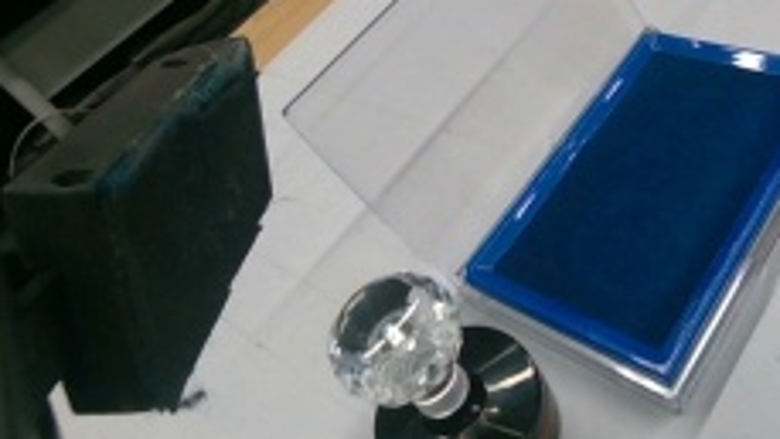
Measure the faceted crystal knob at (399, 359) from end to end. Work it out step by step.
Actual size: about 3.2 cm
Endpoints: (389, 407), (418, 277)
Apparent size = sqrt((418 - 389)^2 + (407 - 277)^2) = 133 px
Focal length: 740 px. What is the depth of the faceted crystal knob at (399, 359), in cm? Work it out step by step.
Depth = focal length * actual size / apparent size = 740 * 3.2 / 133 = 17.8 cm
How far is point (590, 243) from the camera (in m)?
0.247
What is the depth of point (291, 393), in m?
0.265
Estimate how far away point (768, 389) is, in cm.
21.0
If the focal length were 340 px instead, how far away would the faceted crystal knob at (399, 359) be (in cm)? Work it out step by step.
Depth = focal length * actual size / apparent size = 340 * 3.2 / 133 = 8.2 cm
